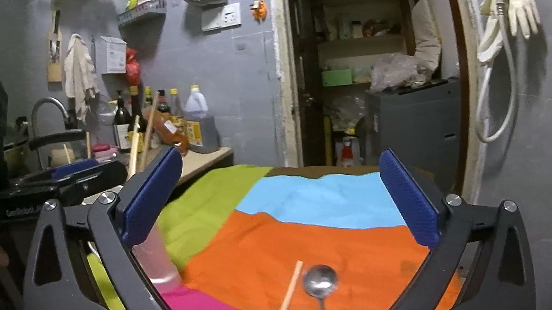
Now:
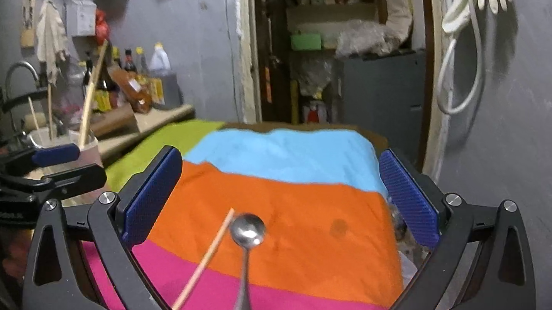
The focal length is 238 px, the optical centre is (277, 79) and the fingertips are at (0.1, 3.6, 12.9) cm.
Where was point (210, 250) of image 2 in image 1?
[284, 304]
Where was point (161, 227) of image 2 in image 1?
[227, 285]
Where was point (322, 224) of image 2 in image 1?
[390, 268]
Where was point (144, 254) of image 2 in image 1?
out of view
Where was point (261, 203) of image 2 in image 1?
[327, 253]
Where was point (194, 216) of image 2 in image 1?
[260, 271]
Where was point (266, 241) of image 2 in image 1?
[339, 290]
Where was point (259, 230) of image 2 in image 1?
[332, 280]
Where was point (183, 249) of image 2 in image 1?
[255, 305]
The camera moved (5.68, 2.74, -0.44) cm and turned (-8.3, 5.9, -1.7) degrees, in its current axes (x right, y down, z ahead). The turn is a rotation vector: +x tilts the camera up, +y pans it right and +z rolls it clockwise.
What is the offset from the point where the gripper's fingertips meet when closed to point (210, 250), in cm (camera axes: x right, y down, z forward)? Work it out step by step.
In image 1: (284, 304)
Lens distortion: too large to triangulate
Depth by eye ~ 20.8 cm
Right of the camera ~ -7.5 cm
Down from the camera ~ 19.2 cm
Offset = (right, down, depth) - fingertips = (-7.5, 19.2, 20.8) - (0.1, 3.6, 12.9) = (-7.6, 15.6, 7.9) cm
Between the fingers? no
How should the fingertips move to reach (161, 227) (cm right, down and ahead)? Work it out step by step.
In image 1: (227, 285)
Lens distortion: too large to triangulate
Depth by eye ~ 23.9 cm
Right of the camera ~ -15.3 cm
Down from the camera ~ 19.5 cm
Offset = (right, down, depth) - fingertips = (-15.3, 19.5, 23.9) - (0.1, 3.6, 12.9) = (-15.4, 15.9, 11.0) cm
Between the fingers? no
